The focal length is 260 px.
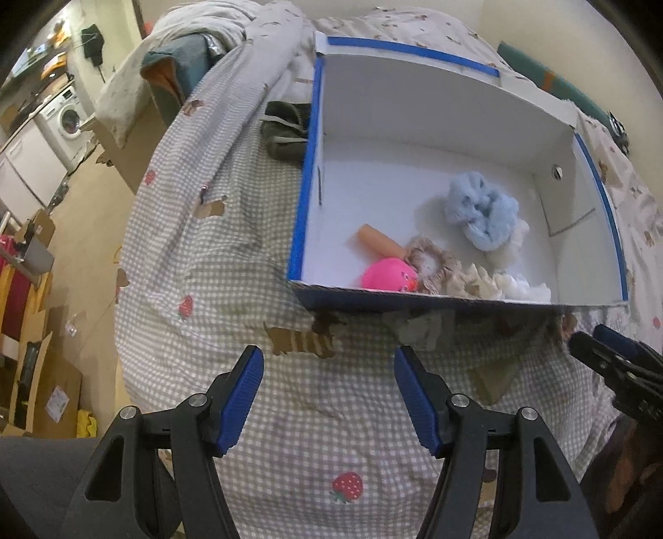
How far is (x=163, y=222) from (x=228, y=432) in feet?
0.969

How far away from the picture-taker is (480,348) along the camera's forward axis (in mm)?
215

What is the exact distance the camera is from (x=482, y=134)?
240 millimetres

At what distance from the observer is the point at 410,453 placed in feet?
0.513

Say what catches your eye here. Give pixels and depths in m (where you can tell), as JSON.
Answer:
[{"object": "pink heart toy", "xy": [387, 273], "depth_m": 0.206}, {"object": "orange cylinder", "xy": [379, 240], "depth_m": 0.238}, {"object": "washing machine", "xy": [68, 120]}, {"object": "fluffy light-blue scrunchie", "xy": [480, 211], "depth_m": 0.227}, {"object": "dark garment", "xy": [286, 126], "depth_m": 0.325}]

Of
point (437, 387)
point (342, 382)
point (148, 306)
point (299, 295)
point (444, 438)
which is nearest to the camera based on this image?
point (444, 438)

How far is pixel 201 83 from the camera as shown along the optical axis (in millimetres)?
327

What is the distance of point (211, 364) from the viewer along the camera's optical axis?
206 mm

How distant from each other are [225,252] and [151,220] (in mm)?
133

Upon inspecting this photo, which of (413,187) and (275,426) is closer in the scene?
(275,426)

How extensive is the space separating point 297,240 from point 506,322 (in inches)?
9.53

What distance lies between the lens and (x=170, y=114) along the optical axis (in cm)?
34.0

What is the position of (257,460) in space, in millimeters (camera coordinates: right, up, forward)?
(-54, -134, 152)

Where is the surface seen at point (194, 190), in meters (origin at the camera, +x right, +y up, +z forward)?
(-0.175, 0.119, 0.285)

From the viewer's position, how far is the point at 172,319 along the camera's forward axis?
8.90 inches

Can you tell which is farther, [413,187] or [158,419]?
[413,187]

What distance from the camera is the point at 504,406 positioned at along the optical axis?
175 millimetres

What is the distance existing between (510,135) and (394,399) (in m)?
0.339
